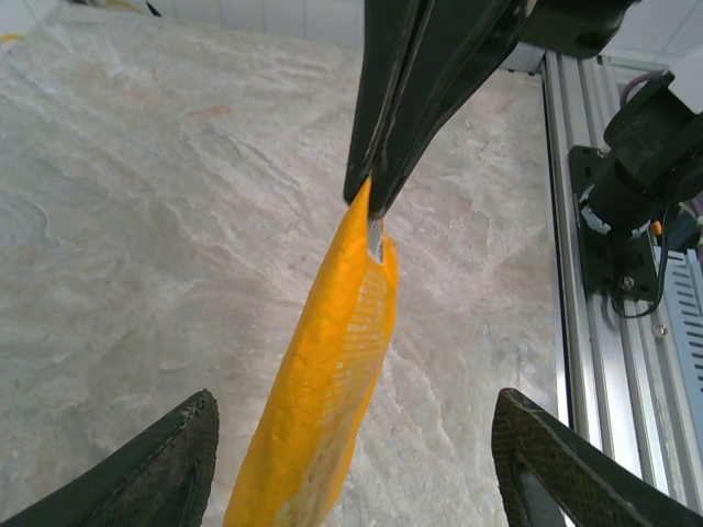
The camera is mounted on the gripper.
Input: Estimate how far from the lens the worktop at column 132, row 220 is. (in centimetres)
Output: ~43.3 centimetres
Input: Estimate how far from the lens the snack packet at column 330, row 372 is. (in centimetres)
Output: ~9.9 centimetres
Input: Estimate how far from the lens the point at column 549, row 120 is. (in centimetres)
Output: ~55.5 centimetres
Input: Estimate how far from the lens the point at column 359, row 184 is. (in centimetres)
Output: ~10.3 centimetres
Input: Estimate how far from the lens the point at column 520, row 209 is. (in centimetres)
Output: ~46.5 centimetres
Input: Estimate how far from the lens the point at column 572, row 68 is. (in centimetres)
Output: ~60.8 centimetres
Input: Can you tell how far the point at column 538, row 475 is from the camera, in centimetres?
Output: ~7.4 centimetres
